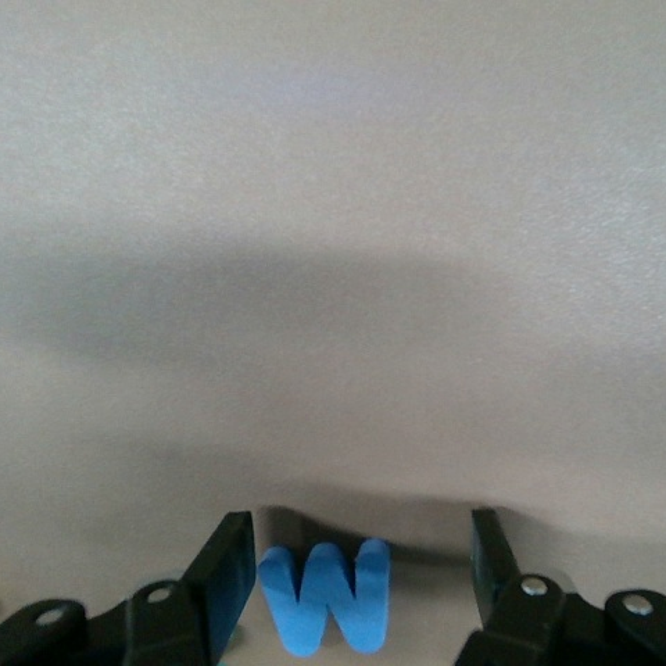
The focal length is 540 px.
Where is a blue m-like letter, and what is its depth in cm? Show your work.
Location: (355, 600)
Edges: (266, 601), (387, 595)
Size in pixels = sqrt((387 - 266)**2 + (601 - 595)**2) = 121 px
Real size ~ 3.5 cm
Distance = focal length * real size / size in pixels = 540 * 3.5 / 121 = 15.6 cm
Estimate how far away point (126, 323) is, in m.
0.157
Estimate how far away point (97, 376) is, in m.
0.160
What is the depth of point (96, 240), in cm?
15.5
